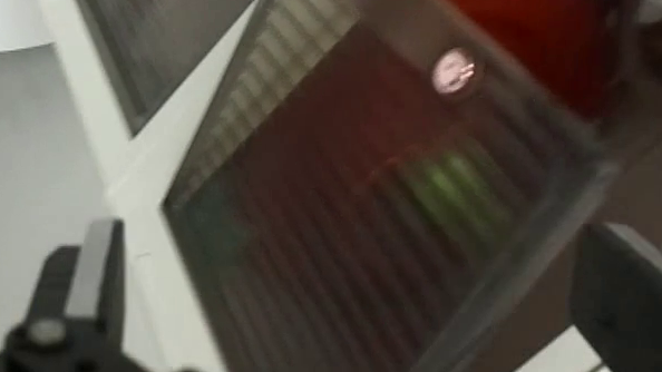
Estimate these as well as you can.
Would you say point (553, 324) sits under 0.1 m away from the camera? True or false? false
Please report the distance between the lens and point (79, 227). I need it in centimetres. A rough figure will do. about 103 cm
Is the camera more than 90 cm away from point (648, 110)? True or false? false
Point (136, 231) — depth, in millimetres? about 466 mm
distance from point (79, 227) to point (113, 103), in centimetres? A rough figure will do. about 53 cm
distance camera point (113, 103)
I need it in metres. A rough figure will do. about 0.54 m
